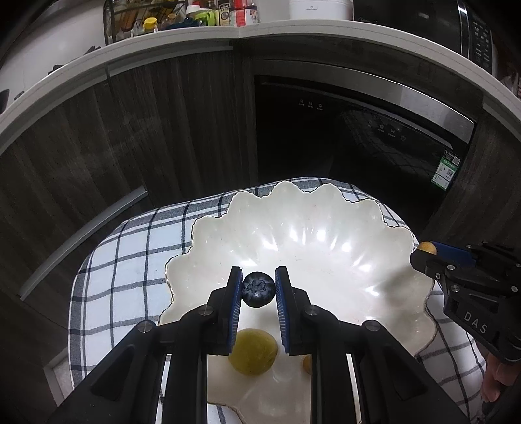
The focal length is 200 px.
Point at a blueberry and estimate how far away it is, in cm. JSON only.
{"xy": [258, 289], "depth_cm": 11.0}
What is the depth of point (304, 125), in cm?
49.2
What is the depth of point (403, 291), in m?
0.18
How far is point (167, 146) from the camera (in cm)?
47.3
